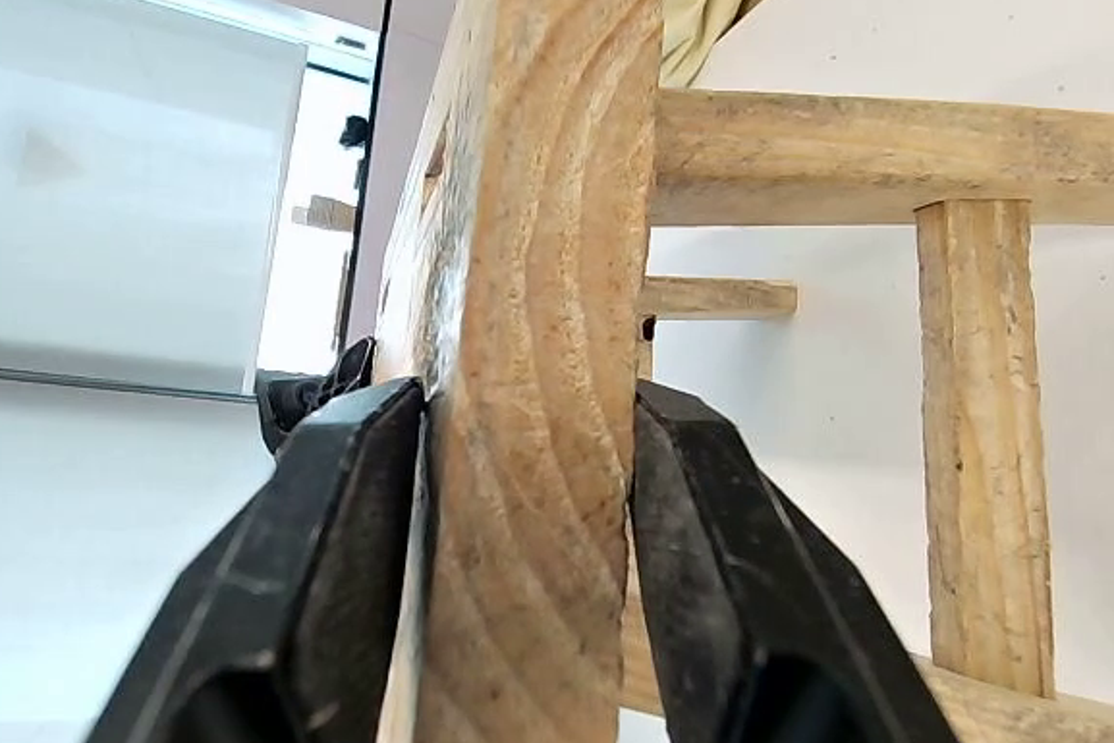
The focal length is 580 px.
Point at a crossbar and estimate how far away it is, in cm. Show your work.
Pixel: (983, 452)
Edge pixels: (975, 202), (994, 684)
Size in pixels = √((994 - 975)² + (684 - 202)²) = 482 px
True size ≈ 9.0 cm
Depth = focal length × true size / size in pixels = 580 × 9.0 / 482 = 10.8 cm
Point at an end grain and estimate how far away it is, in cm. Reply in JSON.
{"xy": [537, 375], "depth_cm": 8.1}
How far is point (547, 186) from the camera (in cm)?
8.5
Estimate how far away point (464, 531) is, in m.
0.08
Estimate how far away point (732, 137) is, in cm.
10.0
